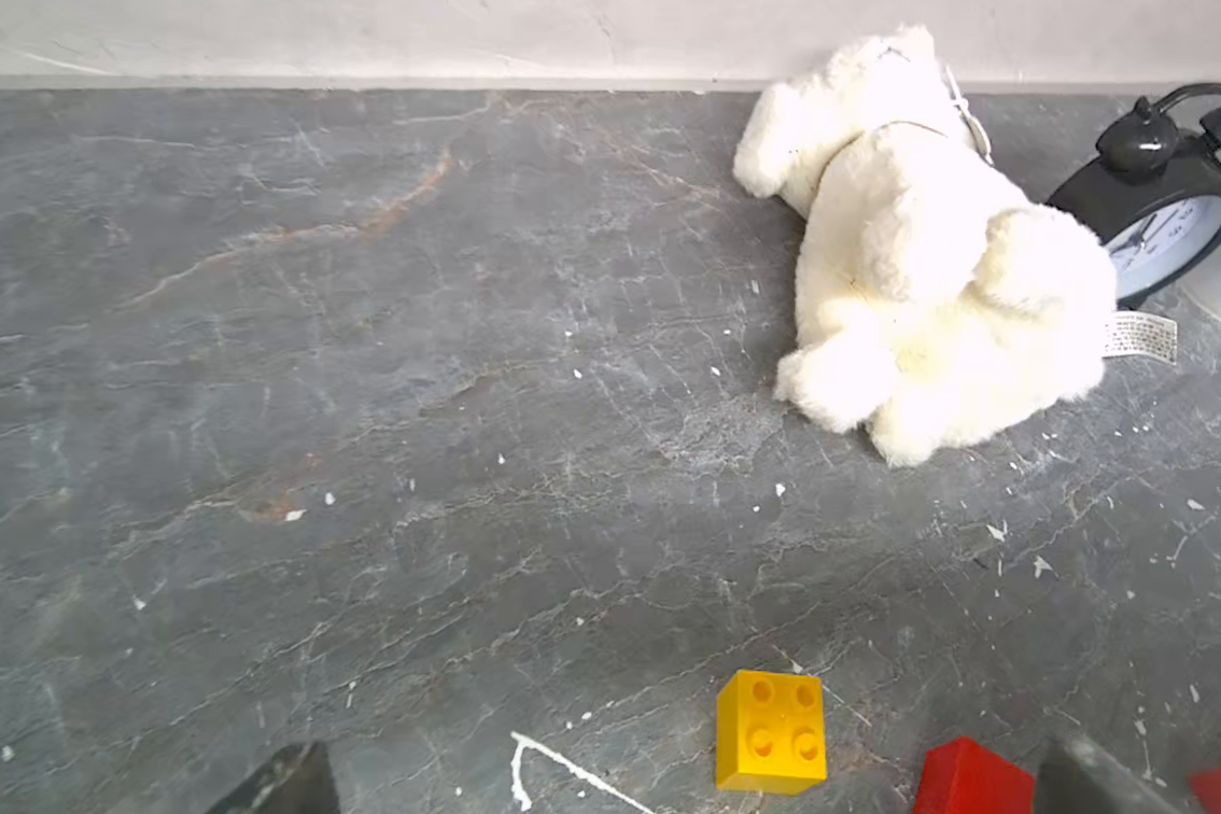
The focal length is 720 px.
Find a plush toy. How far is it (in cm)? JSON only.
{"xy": [954, 294], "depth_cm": 29.9}
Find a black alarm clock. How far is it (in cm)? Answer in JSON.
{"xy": [1154, 196], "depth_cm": 38.7}
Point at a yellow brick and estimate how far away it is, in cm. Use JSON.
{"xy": [767, 716], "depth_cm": 25.6}
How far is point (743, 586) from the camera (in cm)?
32.4
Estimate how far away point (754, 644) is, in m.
0.310
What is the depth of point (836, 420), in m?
0.341
